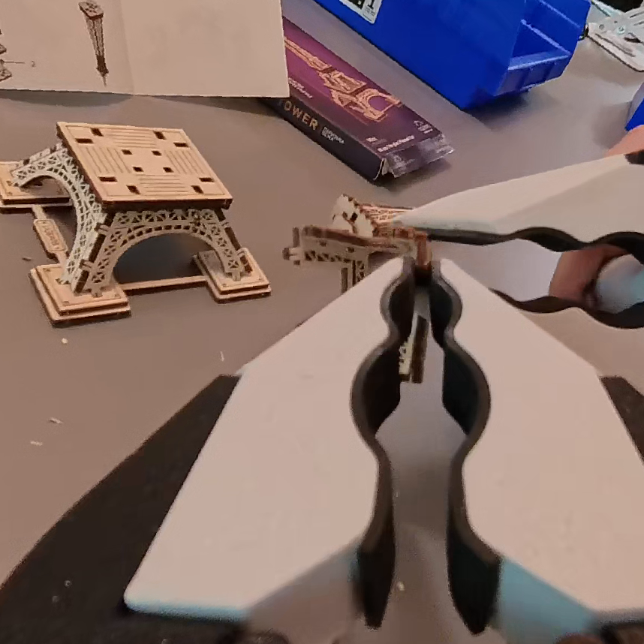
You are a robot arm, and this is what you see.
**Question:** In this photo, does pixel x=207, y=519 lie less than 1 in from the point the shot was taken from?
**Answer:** No.

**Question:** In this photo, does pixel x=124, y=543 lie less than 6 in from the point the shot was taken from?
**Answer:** Yes.

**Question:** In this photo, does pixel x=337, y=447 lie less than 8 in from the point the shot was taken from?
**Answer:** Yes.

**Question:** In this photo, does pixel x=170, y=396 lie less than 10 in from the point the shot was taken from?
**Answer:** Yes.

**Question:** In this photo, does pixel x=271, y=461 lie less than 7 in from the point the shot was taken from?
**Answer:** Yes.

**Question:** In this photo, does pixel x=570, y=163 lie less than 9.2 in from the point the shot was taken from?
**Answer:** No.

